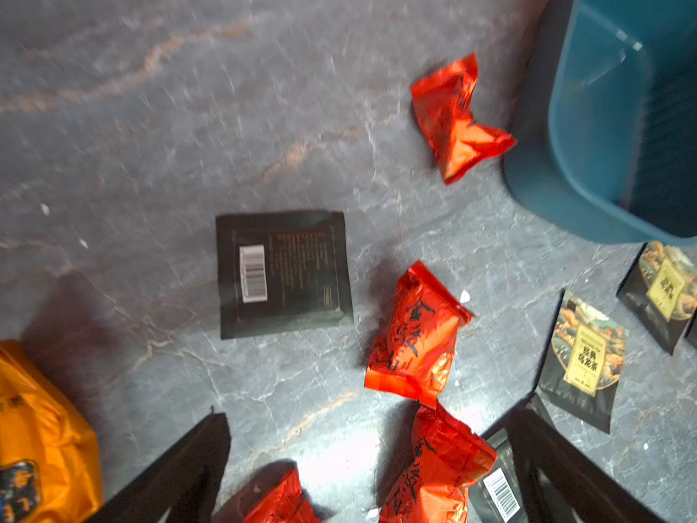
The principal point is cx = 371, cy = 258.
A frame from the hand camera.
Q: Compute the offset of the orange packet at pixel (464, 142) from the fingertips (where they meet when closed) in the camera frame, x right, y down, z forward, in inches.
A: (2.7, -5.1, 4.5)
